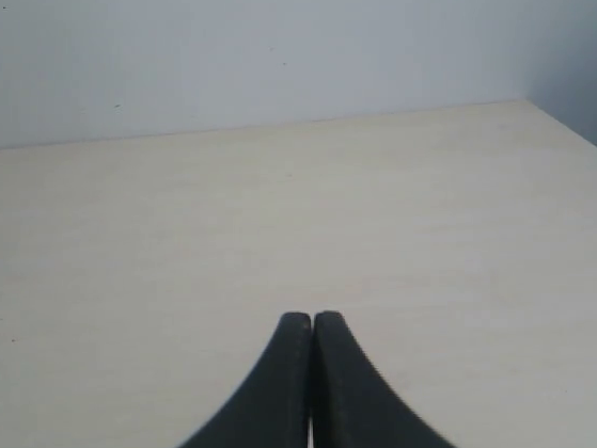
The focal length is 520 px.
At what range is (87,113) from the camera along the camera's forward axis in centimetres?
62.8

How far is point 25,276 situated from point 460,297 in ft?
1.118

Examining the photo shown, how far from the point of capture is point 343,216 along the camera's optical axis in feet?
1.573

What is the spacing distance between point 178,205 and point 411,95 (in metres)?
0.328

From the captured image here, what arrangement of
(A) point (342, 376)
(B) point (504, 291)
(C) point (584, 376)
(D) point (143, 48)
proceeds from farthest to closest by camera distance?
(D) point (143, 48) > (B) point (504, 291) > (C) point (584, 376) > (A) point (342, 376)

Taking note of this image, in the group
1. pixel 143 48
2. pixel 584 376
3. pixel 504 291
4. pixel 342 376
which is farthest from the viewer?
pixel 143 48

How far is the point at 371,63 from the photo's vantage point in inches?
24.59

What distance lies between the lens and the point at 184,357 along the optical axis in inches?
13.88

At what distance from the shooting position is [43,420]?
320 millimetres

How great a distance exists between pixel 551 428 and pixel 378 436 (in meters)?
0.273

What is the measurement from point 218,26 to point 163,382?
1.324 ft

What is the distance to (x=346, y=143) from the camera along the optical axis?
602mm

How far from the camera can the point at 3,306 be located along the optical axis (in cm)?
40.5

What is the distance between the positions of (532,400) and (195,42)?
19.16 inches

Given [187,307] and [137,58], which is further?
[137,58]

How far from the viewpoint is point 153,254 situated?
449mm

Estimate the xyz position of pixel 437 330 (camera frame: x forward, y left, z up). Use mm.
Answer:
(360, -94, -72)

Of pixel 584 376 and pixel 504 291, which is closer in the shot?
pixel 584 376

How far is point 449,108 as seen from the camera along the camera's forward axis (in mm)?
669

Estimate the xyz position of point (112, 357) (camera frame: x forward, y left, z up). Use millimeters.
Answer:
(357, 123, -89)

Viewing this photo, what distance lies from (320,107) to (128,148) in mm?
236

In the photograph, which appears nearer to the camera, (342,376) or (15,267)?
(342,376)

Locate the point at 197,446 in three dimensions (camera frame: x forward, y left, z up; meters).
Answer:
(0.069, 0.013, -0.028)
